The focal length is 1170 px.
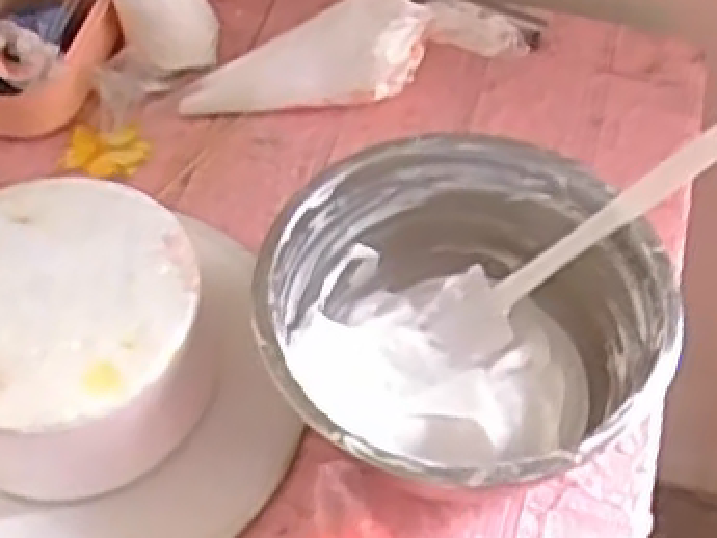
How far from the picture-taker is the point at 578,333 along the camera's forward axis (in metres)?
0.623

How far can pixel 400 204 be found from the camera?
0.626m

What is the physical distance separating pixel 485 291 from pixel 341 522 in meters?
0.142

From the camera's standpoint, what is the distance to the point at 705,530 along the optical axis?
1.283 m

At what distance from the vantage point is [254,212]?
71.4 cm

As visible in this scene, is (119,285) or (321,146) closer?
(119,285)

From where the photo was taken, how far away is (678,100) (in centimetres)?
75.5

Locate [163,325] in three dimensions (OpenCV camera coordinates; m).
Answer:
(-0.093, 0.027, 0.559)

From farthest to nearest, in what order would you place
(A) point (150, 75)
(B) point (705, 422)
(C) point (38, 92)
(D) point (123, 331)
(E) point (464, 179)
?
1. (B) point (705, 422)
2. (A) point (150, 75)
3. (C) point (38, 92)
4. (E) point (464, 179)
5. (D) point (123, 331)

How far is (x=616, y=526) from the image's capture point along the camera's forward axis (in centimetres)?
58.5

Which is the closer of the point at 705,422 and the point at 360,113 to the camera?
the point at 360,113

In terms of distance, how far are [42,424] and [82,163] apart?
0.805ft

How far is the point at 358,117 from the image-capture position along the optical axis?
0.742 meters

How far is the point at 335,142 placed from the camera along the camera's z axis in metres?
0.733

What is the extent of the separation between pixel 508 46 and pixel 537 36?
4.8 centimetres

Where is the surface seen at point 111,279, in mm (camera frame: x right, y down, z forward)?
(-121, 5, 573)

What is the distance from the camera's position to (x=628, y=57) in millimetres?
776

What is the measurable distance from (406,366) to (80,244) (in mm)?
178

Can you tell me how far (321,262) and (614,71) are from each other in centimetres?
27.6

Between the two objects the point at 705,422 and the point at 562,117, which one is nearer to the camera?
the point at 562,117

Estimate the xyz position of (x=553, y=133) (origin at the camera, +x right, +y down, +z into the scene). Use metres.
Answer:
(0.122, -0.085, 0.737)

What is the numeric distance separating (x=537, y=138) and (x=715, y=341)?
0.451 meters

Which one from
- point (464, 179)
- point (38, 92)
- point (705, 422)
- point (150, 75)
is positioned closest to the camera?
point (464, 179)
